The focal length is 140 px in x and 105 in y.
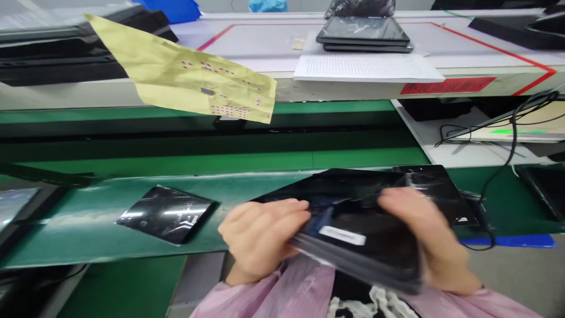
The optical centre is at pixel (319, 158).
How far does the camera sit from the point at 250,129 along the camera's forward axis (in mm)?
762

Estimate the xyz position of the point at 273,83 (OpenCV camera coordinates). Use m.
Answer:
(-0.064, -0.140, 0.196)

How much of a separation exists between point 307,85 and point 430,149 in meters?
0.73

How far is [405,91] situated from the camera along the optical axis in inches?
9.29

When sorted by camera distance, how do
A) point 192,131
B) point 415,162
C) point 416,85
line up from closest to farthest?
point 416,85 → point 415,162 → point 192,131

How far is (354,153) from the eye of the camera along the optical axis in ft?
2.33

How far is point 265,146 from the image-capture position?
2.518ft

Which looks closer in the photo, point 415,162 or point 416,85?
point 416,85

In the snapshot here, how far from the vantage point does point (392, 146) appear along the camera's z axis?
77.0cm

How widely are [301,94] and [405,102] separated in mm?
842

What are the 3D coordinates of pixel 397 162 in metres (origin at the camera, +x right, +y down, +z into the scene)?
(0.357, 0.020, 0.640)

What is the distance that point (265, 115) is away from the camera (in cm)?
27.0

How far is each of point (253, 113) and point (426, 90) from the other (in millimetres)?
313

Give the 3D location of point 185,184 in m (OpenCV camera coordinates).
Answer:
(-0.549, 0.138, 0.573)

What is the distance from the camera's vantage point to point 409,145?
2.528ft

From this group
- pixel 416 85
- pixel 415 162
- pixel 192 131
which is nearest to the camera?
pixel 416 85

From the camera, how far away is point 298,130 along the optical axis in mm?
755

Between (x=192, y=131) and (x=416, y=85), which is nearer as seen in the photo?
(x=416, y=85)

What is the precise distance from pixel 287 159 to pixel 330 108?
440mm

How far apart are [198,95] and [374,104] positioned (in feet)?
2.90

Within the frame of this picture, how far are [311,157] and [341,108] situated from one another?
0.41 metres

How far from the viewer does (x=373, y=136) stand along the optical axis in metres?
0.77
